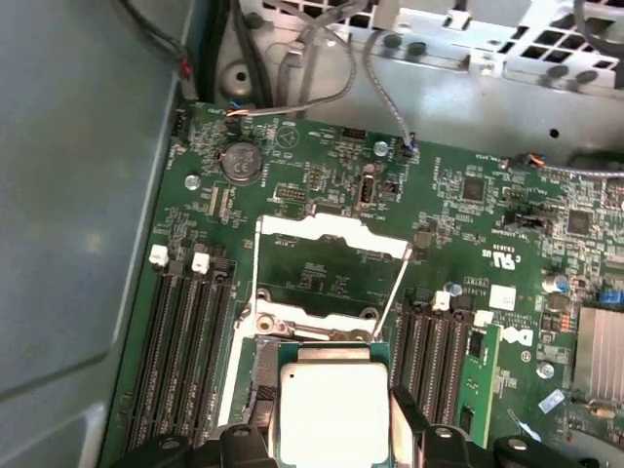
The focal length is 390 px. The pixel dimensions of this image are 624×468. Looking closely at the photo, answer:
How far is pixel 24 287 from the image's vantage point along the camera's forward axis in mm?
119

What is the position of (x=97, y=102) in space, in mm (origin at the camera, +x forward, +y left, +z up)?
(140, 79, 50)

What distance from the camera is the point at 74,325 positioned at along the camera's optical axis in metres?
0.150

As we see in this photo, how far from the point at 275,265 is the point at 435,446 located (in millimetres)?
119

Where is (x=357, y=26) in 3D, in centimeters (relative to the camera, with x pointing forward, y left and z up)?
(21.7, -2.6, 12.0)

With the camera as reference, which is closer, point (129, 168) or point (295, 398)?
point (295, 398)

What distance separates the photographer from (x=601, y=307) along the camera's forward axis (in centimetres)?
19.4

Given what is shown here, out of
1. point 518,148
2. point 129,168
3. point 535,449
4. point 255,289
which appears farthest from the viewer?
point 518,148

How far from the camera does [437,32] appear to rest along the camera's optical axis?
0.133 metres

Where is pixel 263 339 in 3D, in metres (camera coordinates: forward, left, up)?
(0.190, 0.024, -0.050)

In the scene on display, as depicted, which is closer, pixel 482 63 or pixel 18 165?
pixel 18 165

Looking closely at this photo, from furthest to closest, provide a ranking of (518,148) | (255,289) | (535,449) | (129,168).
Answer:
(518,148)
(255,289)
(129,168)
(535,449)

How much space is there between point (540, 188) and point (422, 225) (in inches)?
2.66

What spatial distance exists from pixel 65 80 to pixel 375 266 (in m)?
0.150

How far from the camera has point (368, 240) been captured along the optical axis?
0.199m

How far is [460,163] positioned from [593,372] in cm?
12.3

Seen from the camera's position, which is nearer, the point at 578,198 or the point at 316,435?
the point at 316,435

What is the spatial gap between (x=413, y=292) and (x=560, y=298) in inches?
3.05

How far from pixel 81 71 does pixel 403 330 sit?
0.172m

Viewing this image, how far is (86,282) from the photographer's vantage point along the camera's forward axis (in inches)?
6.03

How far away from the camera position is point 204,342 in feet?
0.629

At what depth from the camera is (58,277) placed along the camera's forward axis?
0.135 m

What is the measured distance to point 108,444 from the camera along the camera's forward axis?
187mm
